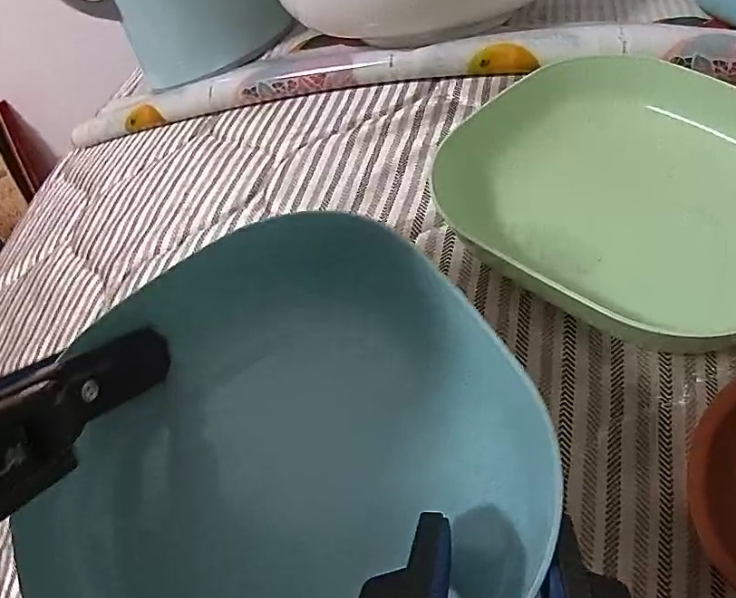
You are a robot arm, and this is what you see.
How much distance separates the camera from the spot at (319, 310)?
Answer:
16.8cm
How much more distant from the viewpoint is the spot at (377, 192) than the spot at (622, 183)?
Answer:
3.7cm
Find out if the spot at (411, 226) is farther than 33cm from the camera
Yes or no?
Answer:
no
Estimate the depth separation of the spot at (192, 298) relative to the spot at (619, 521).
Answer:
3.6cm
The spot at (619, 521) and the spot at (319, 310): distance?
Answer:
10.7cm
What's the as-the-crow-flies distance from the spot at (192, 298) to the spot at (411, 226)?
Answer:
9.8cm
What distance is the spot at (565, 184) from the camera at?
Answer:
22.1cm
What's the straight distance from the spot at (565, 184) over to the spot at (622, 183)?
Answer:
2.4cm
